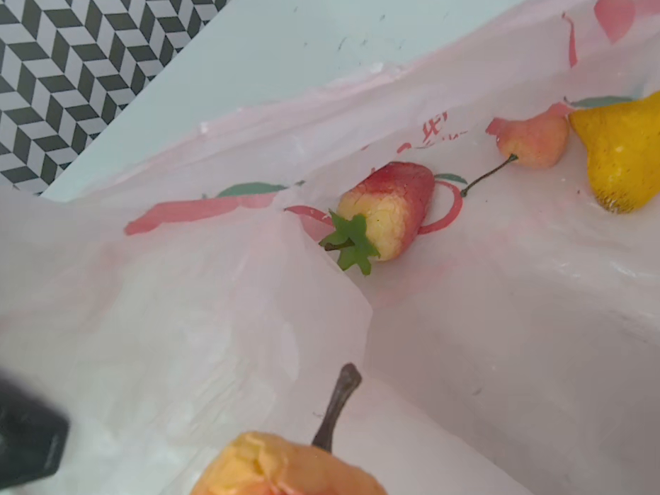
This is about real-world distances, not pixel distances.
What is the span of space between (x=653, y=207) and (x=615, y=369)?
9.1cm

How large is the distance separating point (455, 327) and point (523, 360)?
36 millimetres

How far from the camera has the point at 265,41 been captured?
0.486 metres

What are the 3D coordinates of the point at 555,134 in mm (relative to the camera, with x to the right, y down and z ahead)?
(126, -61, 302)

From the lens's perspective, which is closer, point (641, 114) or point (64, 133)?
point (641, 114)

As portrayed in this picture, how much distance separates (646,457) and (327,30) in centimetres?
39.6

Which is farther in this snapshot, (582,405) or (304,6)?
(304,6)

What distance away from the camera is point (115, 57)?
526 millimetres

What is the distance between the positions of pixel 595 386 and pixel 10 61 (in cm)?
55.3

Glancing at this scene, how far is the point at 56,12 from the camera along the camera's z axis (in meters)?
0.463

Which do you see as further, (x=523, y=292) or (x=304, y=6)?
(x=304, y=6)

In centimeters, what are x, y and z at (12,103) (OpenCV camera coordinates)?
(-34.1, -14.6, 46.5)

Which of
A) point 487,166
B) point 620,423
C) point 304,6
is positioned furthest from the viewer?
point 304,6

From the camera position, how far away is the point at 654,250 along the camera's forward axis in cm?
27.9

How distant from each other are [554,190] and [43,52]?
19.30 inches

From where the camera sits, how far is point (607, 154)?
11.10 inches

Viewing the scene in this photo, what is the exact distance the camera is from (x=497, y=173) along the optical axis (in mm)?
321

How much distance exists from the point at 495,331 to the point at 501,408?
1.55 inches

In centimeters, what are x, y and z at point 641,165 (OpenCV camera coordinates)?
(15.7, -4.0, 27.9)

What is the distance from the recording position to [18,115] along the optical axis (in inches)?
18.63

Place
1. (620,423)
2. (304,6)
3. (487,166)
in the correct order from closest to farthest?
(620,423), (487,166), (304,6)

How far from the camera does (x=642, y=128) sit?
277 mm

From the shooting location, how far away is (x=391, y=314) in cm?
29.4
